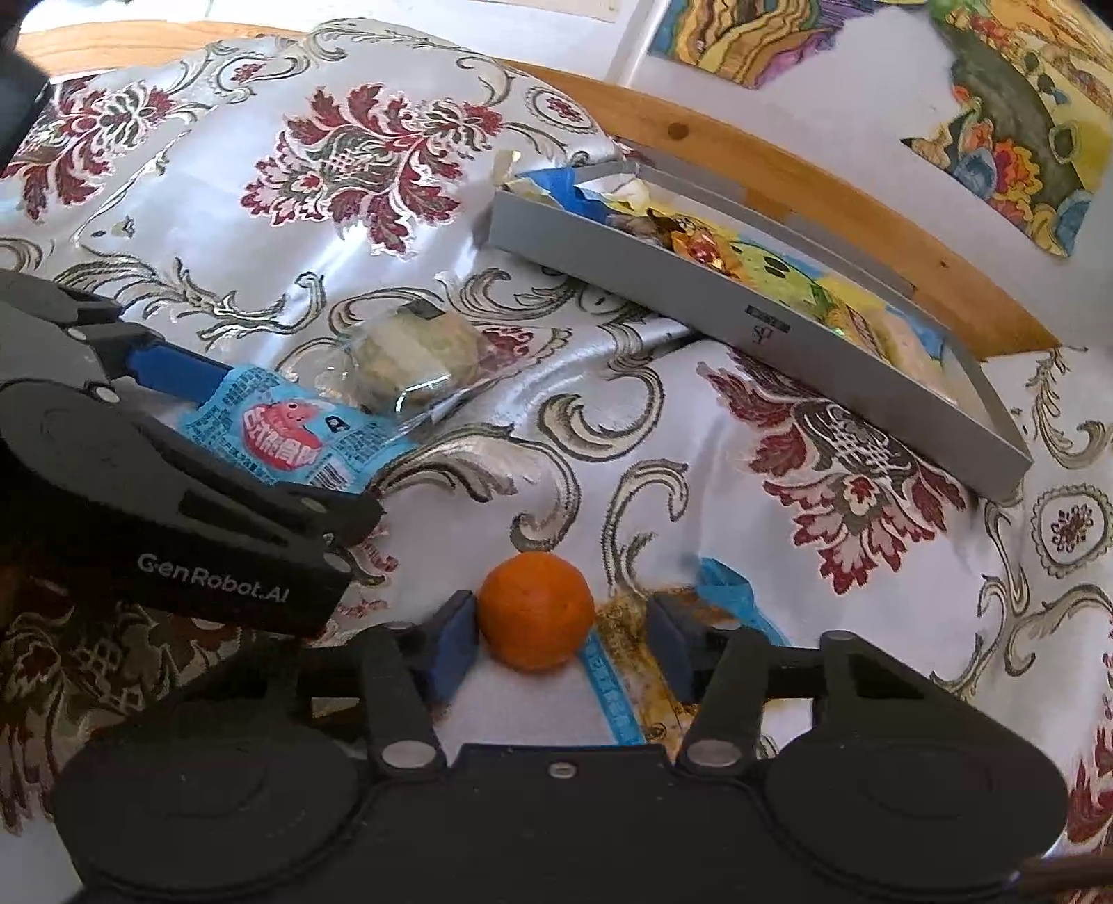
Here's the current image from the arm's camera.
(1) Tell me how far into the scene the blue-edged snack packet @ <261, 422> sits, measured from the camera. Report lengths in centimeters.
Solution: roughly 17.4 centimeters
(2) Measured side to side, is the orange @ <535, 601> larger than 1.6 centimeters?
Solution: yes
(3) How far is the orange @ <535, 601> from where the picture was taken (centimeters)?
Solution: roughly 14.9 centimeters
